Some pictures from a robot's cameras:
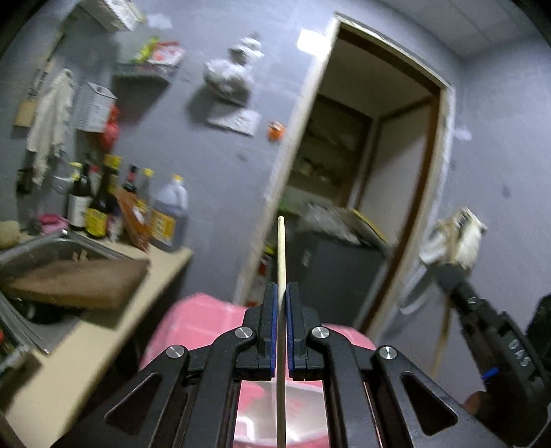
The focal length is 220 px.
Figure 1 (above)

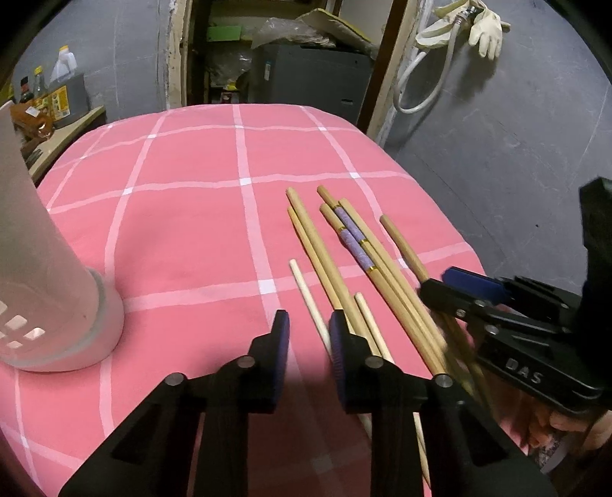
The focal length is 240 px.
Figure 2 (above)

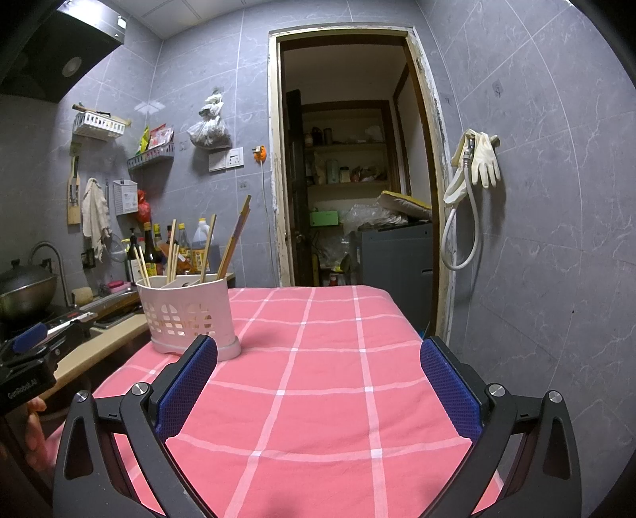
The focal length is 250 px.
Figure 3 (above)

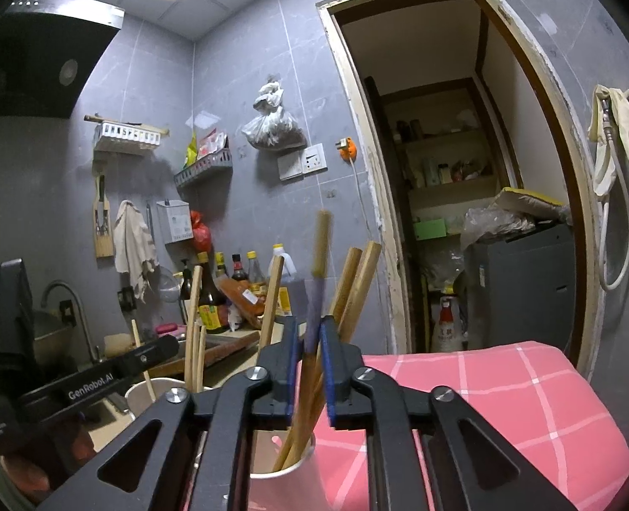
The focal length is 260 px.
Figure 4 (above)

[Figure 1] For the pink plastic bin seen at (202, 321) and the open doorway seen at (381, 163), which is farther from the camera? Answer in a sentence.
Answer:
The farther one is the open doorway.
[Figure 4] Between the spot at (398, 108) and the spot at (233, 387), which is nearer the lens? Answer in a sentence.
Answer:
The spot at (233, 387) is closer.
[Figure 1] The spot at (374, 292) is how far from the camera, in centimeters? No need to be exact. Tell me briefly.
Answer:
Maybe 132 cm.
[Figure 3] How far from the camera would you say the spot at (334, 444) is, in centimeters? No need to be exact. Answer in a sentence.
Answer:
It's about 18 cm away.
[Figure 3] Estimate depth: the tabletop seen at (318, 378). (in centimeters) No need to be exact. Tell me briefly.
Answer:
Estimated at 30 cm.
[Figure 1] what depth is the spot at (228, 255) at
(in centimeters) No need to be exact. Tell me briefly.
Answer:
Roughly 81 cm from the viewpoint.
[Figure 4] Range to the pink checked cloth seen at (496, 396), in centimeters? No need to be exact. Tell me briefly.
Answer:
23 cm from the camera.
